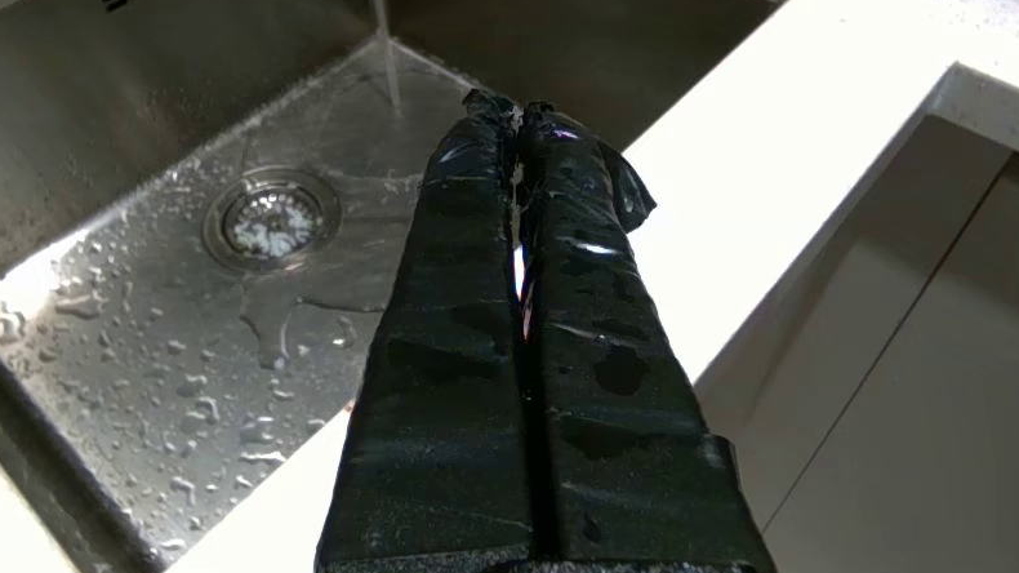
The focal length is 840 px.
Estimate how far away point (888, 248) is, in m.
0.583
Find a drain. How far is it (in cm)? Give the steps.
Position in the image: (274, 213)
Edge pixels: (204, 220), (338, 220)
Apparent size = 338 - 204 = 134 px
Physical size ≈ 11.1 cm
Depth = focal length × physical size / apparent size = 840 × 11.1 / 134 = 69.6 cm
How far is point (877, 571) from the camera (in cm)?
82.8
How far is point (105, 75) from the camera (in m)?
0.645
